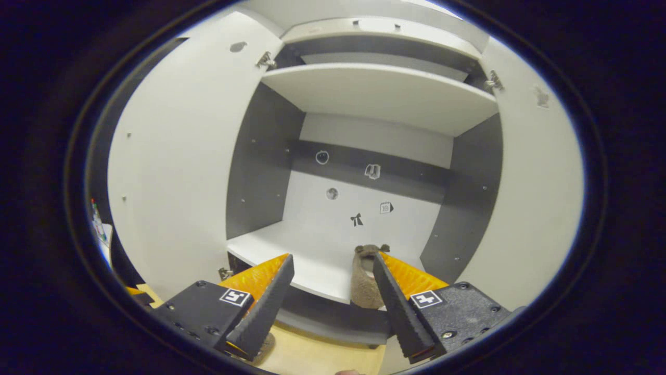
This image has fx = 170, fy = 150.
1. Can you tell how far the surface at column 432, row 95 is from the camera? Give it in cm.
22.4 centimeters
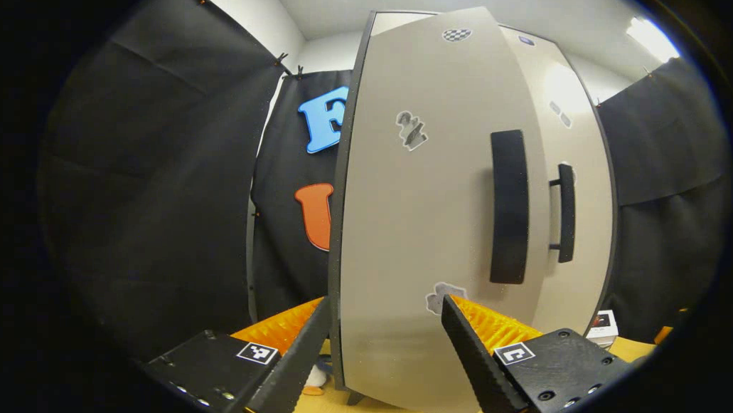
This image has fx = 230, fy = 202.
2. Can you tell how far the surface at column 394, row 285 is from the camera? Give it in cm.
25.9 centimeters
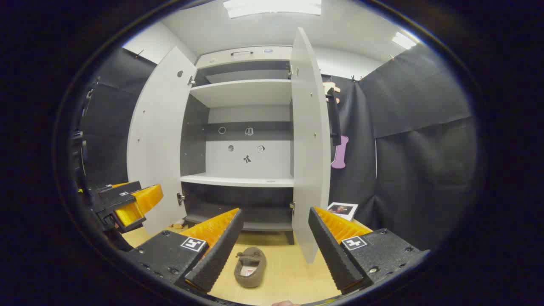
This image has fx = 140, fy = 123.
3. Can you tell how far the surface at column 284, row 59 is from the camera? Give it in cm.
47.0 centimeters
